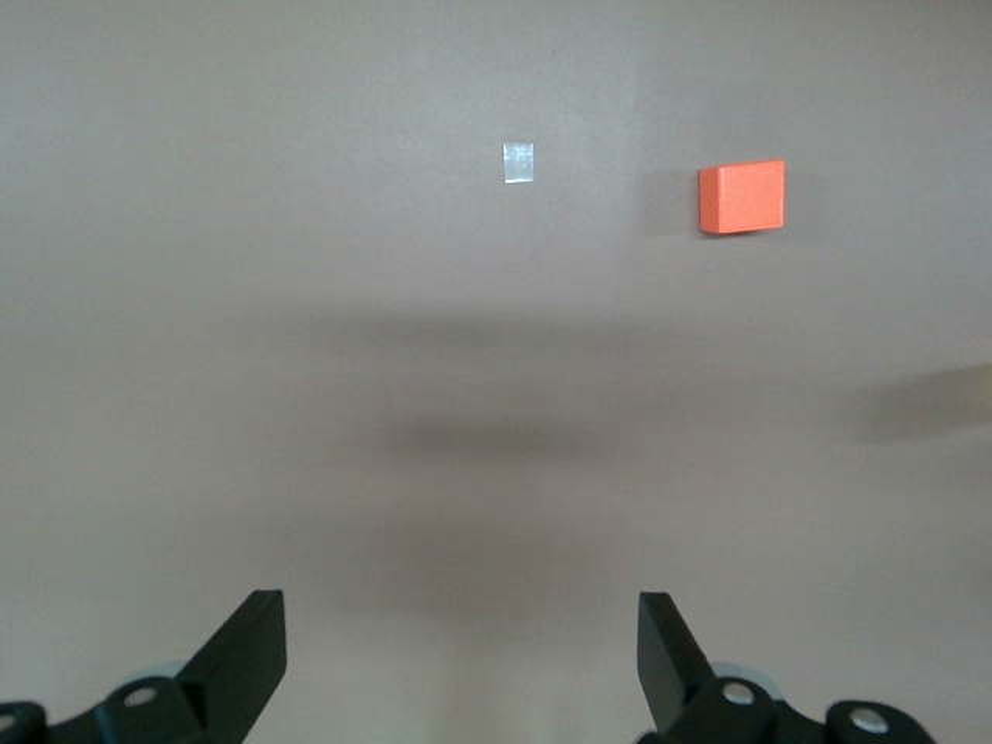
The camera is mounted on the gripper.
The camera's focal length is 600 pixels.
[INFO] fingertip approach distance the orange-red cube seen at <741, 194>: 30.3 centimeters
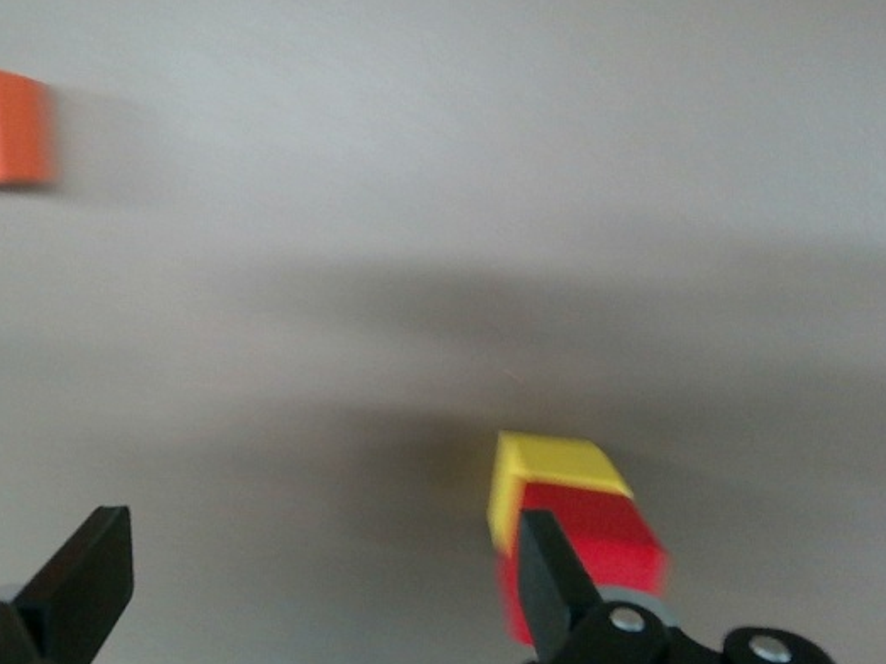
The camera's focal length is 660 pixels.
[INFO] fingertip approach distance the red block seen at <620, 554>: 8.3 centimeters
